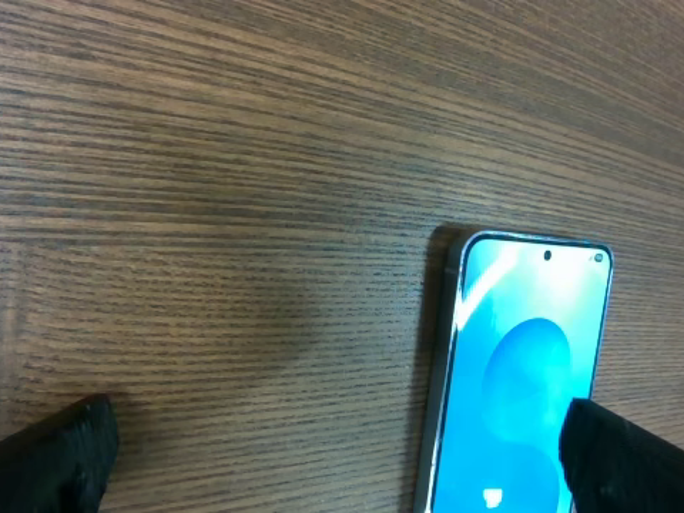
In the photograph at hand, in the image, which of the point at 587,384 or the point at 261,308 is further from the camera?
the point at 587,384

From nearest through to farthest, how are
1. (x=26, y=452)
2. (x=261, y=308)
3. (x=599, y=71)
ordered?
(x=26, y=452) → (x=261, y=308) → (x=599, y=71)

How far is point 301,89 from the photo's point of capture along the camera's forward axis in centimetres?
11.2

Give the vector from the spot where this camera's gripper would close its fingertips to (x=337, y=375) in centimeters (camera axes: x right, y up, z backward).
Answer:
(-0.1, 0.2, -3.1)

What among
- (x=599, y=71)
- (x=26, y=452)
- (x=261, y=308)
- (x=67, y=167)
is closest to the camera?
(x=26, y=452)

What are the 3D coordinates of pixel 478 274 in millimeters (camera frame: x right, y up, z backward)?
(40, -5, -136)

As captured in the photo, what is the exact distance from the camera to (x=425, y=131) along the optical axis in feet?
0.43

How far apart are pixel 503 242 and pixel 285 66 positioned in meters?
0.08

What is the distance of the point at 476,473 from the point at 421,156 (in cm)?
10.1

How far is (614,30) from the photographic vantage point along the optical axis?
0.533ft

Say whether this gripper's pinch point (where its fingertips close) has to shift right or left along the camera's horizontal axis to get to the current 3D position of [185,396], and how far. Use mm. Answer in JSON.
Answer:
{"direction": "left", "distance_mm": 36}

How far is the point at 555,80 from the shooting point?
15.1 centimetres

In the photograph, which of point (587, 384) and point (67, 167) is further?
point (587, 384)

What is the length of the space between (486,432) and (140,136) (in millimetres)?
130

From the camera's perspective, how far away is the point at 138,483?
0.10 metres

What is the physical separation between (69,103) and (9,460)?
0.06m

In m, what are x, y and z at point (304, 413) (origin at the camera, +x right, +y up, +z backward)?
(-0.010, -0.042, -0.122)

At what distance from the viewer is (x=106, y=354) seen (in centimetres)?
9.8

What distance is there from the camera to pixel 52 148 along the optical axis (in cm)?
9.0

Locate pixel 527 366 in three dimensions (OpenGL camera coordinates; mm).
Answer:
(61, -36, -151)

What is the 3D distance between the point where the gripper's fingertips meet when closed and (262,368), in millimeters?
29

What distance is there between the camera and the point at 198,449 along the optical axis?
0.11 m

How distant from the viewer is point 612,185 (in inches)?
6.78

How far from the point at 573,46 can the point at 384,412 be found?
0.443 feet

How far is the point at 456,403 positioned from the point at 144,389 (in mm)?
88

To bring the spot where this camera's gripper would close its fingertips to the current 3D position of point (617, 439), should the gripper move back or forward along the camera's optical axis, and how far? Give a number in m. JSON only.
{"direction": "back", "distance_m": 0.018}
